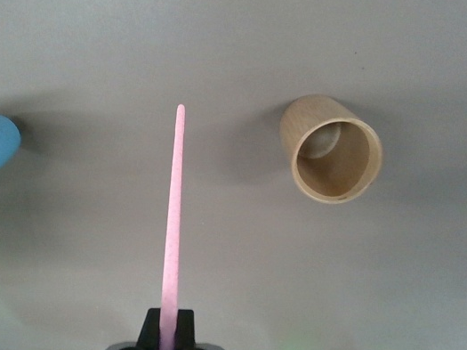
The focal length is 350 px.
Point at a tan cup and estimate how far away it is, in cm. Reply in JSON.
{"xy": [334, 150], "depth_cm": 41.6}
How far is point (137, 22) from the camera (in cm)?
39.5
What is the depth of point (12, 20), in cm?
41.1
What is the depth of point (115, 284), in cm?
58.6
